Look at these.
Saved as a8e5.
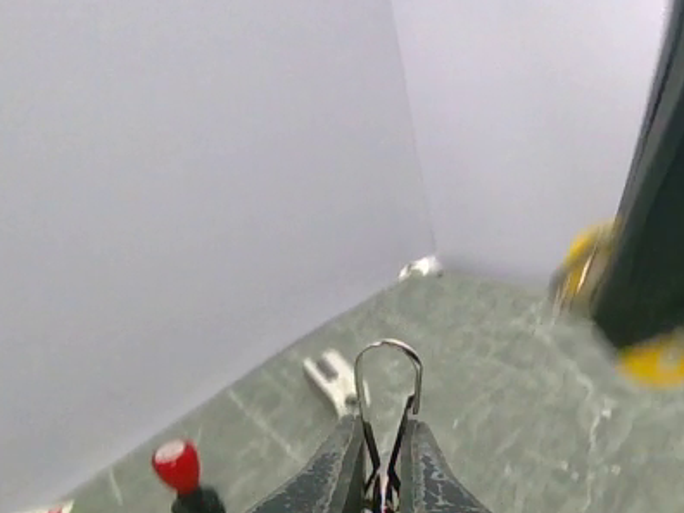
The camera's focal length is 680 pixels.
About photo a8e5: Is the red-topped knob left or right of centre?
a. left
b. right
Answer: a. left
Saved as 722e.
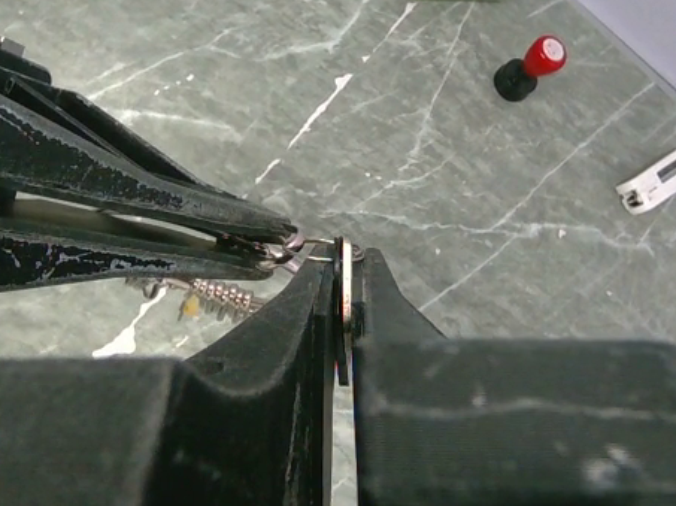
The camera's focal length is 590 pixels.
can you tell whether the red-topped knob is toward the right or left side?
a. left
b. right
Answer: b. right
